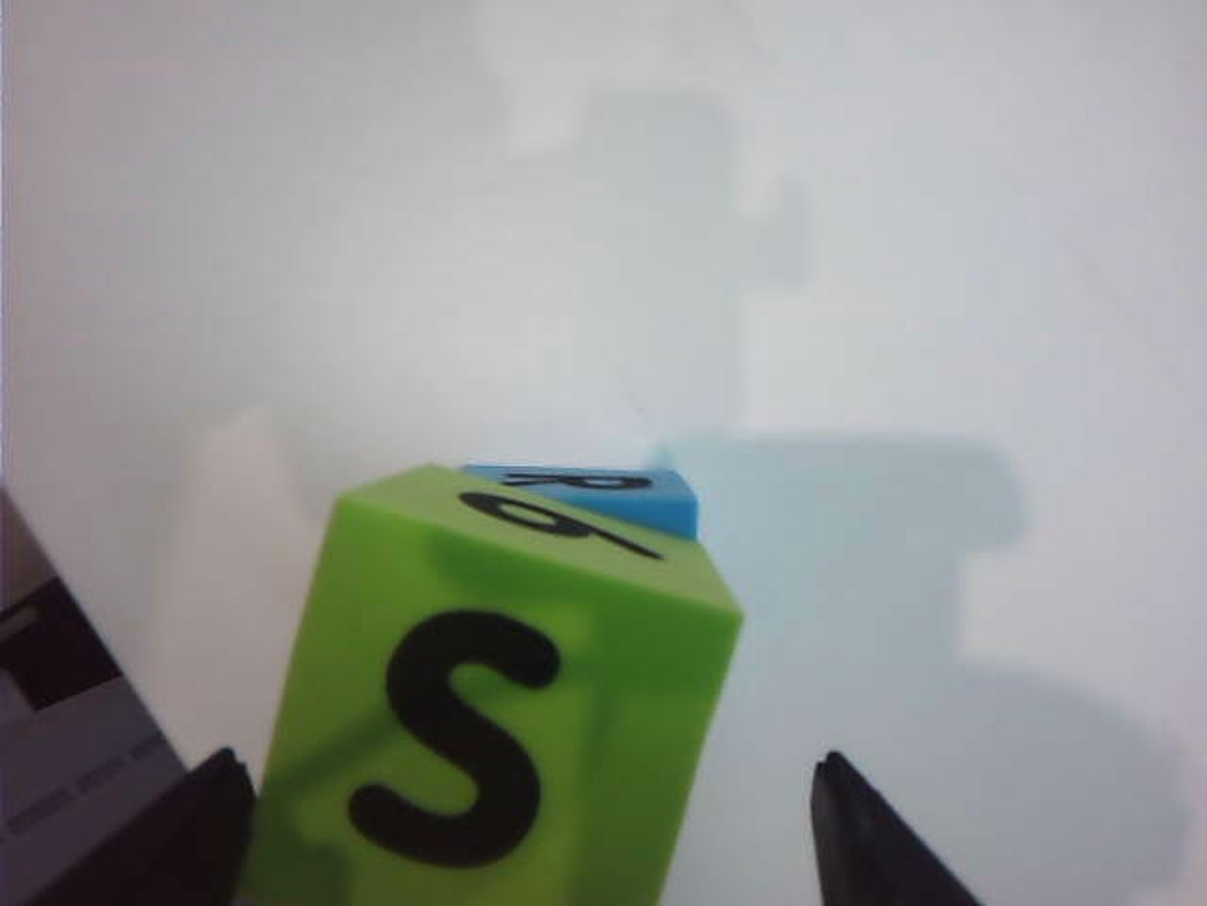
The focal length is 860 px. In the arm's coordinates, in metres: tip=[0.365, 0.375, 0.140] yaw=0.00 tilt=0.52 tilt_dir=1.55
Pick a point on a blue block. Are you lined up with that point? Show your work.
Blue block: pixel (655, 499)
Spot straight below the gripper: (540, 755)
Gap right in the image ≈ 0.016 m
Gap up in the image ≈ 0.026 m
Image right, in the arm's axes = (cos(yaw), sin(yaw)) = (cos(0.00), sin(0.00)) = (1.000, 0.000)
Image up, in the arm's axes = (-sin(yaw), cos(yaw)) = (0.000, 1.000)
Move = gap right · image right + gap up · image up = 0.016 · (1.000, 0.000) + 0.026 · (0.000, 1.000) = (0.016, 0.026) m
New position = tip + move = (0.365, 0.375) + (0.016, 0.026) = (0.381, 0.401) m
Distance to move = √(0.016² + 0.026²) = 0.031 m
Lined up (within 0.02 m)? 0.031 ≥ 0.02, so no
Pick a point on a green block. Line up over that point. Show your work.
Green block: pixel (510, 661)
Spot straight below the gripper: (540, 755)
Gap right in the image ≈ -0.003 m
Gap up in the image ≈ 0.011 m
Image right, in the arm's axes = (cos(yaw), sin(yaw)) = (cos(0.00), sin(0.00)) = (1.000, 0.000)
Image up, in the arm's axes = (-sin(yaw), cos(yaw)) = (0.000, 1.000)
Move = gap right · image right + gap up · image up = -0.003 · (1.000, 0.000) + 0.011 · (0.000, 1.000) = (-0.003, 0.011) m
New position = tip + move = (0.365, 0.375) + (-0.003, 0.011) = (0.362, 0.386) m
Distance to move = √((-0.003)² + 0.011²) = 0.011 m
Lined up already (within 0.02 m)? 0.011 < 0.02, so yes
